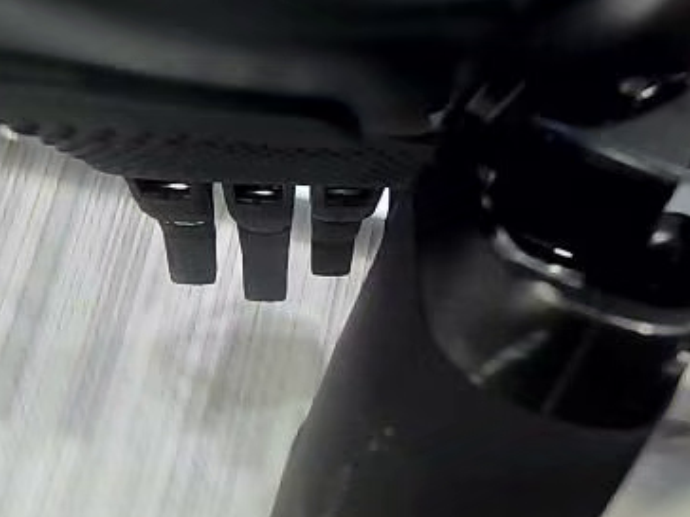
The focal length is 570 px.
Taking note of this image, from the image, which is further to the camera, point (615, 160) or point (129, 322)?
point (129, 322)

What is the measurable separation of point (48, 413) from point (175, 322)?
14.4cm

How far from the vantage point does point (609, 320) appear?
6.4cm

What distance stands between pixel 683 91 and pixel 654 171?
0.43 inches

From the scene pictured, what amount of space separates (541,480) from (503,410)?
1.2 centimetres

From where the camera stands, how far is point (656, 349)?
0.06 m

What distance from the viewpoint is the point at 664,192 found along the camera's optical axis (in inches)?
2.59

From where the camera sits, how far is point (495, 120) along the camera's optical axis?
0.07 metres

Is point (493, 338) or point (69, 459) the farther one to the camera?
point (69, 459)

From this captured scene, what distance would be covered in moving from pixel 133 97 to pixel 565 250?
0.05m

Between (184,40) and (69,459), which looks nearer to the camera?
(184,40)

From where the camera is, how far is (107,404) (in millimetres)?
542

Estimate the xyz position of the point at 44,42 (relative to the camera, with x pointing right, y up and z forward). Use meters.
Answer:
(-0.030, 0.021, 0.057)

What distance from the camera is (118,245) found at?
57.8cm

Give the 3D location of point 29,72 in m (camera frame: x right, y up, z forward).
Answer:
(-0.033, 0.019, 0.059)

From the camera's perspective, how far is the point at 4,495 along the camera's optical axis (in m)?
0.50

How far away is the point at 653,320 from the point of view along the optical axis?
6.4cm

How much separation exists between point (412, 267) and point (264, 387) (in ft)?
1.75

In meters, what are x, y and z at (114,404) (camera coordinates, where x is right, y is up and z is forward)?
(-0.225, -0.142, 0.544)

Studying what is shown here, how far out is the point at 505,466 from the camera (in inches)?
2.88

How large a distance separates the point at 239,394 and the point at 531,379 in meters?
0.54
